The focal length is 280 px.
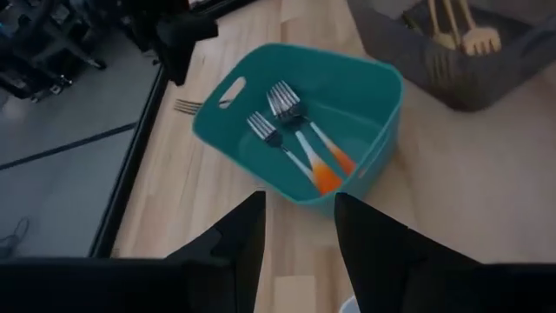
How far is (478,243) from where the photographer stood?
0.220 m

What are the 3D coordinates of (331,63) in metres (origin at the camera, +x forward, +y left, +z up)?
(0.287, -0.053, 0.098)

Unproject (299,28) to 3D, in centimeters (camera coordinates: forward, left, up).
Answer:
(46.8, -3.2, 21.9)

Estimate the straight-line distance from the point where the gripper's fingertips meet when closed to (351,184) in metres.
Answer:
0.113

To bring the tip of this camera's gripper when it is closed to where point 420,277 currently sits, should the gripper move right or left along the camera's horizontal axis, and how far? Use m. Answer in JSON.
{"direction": "right", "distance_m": 0.018}

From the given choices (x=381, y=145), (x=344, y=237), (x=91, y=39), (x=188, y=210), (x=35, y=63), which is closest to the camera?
(x=344, y=237)

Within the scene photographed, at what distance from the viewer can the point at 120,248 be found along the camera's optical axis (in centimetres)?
38.3

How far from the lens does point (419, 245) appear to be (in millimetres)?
65

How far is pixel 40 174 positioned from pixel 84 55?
1.500 m

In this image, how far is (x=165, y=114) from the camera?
50.8cm

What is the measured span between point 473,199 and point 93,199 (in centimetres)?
229.0

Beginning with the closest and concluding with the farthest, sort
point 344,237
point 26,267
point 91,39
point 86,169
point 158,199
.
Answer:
point 26,267 < point 344,237 < point 158,199 < point 86,169 < point 91,39

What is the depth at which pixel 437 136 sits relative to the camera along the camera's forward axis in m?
0.277

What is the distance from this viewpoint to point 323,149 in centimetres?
32.2

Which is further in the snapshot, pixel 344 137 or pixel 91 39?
pixel 91 39

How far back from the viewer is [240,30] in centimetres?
54.6

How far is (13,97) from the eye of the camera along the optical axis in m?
4.144

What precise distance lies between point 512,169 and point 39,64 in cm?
436.8

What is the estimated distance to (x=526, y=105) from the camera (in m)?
0.256

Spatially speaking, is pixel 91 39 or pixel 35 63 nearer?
pixel 35 63

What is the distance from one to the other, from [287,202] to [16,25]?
4.092m

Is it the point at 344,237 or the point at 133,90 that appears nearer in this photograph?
the point at 344,237

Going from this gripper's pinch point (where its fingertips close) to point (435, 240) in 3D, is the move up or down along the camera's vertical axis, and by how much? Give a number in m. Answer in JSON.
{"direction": "down", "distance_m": 0.049}

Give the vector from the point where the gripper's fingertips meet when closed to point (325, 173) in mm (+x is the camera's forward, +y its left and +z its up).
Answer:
(155, -32, 6)

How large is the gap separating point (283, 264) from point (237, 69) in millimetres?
224

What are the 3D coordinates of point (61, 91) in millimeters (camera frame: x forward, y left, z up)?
(3440, 2702, 835)

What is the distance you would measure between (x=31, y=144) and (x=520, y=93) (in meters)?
3.961
